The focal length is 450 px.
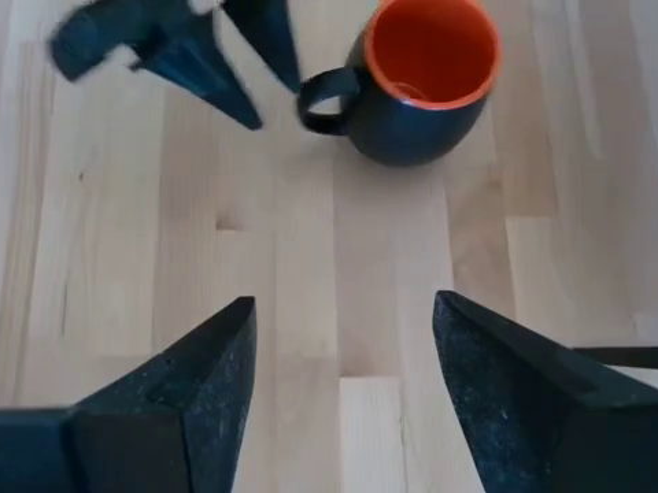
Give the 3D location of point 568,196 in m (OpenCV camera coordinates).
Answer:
(0.201, -0.042, 0.389)

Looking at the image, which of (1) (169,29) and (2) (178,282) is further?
(2) (178,282)

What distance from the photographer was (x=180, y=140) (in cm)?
36.6

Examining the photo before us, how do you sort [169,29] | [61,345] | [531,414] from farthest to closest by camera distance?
[61,345], [169,29], [531,414]

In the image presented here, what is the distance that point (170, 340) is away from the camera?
33.2cm

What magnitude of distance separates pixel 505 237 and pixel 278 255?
186 mm

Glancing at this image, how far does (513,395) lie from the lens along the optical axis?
74 millimetres

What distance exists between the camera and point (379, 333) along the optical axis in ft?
1.143

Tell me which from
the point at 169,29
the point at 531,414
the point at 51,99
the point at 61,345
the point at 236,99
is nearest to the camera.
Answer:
the point at 531,414

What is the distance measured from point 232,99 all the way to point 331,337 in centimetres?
18.8

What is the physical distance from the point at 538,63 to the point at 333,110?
7.78 inches

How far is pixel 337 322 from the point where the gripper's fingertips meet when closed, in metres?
0.241

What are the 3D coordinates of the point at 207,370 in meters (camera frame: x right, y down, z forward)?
(-0.019, 0.019, 0.067)

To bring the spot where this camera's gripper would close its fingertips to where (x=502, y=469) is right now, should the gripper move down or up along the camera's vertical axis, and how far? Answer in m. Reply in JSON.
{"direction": "down", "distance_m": 0.020}

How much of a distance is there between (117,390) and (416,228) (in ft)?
1.071

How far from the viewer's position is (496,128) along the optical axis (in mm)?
396

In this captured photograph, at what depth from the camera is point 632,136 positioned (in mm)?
407

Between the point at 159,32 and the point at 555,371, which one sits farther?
the point at 159,32

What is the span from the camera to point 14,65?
36.7cm

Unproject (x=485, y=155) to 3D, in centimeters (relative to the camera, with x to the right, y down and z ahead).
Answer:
(13.3, -7.8, 38.9)

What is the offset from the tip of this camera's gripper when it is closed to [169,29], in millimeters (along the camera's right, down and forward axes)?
(-80, -123, 99)

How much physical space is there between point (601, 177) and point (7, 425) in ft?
1.477

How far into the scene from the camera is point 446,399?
343 mm

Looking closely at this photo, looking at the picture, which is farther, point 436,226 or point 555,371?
point 436,226

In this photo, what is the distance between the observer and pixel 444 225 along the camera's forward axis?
372mm

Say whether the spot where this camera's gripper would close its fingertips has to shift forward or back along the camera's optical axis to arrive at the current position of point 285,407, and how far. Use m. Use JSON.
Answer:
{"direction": "forward", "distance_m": 0.220}

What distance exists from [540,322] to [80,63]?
0.357 metres
